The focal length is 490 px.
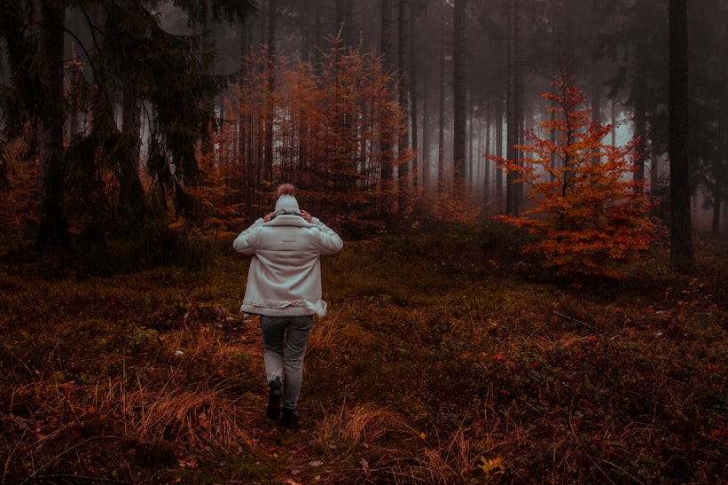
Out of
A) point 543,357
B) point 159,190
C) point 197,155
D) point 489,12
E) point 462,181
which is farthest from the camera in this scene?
point 489,12

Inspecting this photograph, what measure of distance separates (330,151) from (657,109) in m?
17.1

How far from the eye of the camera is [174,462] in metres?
3.39

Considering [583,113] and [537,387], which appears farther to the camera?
[583,113]

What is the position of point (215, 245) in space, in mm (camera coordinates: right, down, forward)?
(-3413, 69, 11039)

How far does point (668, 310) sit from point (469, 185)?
43.2 feet

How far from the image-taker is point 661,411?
4184 millimetres

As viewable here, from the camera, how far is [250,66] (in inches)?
756

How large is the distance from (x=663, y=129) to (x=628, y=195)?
1452 cm

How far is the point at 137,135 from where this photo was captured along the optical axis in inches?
306

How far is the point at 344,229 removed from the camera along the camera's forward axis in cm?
1334

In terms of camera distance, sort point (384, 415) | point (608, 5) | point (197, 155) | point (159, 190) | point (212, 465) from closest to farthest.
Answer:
point (212, 465) < point (384, 415) < point (159, 190) < point (197, 155) < point (608, 5)

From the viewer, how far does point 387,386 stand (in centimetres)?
515

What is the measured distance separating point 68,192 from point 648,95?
2236 cm

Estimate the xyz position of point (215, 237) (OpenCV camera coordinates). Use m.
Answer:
(-3.60, -0.12, 11.72)

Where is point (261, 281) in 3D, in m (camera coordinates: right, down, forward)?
(-0.95, 0.36, 4.46)

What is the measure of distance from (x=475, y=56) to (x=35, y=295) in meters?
30.5

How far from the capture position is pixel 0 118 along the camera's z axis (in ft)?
25.8

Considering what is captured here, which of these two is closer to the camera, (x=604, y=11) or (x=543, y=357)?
(x=543, y=357)

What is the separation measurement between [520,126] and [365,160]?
15.2 m

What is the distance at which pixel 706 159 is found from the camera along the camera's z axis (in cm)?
2111

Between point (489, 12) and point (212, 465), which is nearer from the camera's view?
point (212, 465)

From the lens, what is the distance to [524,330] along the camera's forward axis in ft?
22.2
